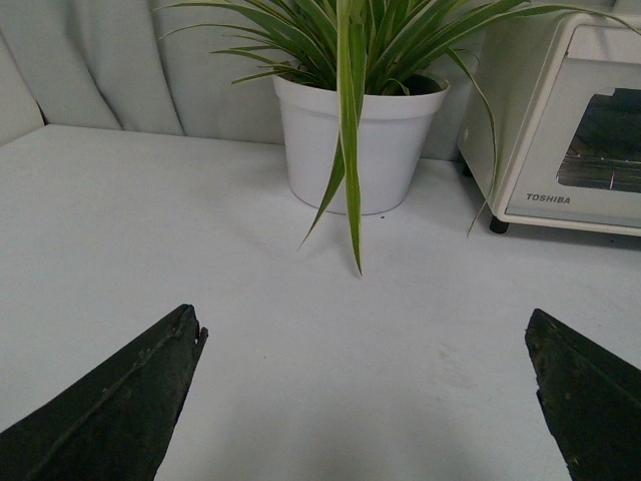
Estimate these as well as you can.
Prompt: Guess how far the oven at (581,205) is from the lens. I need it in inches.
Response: 14.2 in.

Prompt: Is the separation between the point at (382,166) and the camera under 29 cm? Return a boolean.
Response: False

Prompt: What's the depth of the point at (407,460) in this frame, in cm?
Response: 21.1 cm.

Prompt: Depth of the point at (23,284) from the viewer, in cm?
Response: 30.5 cm.

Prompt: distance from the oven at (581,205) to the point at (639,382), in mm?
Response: 345 mm.

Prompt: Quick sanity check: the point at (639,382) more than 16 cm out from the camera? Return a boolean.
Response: False

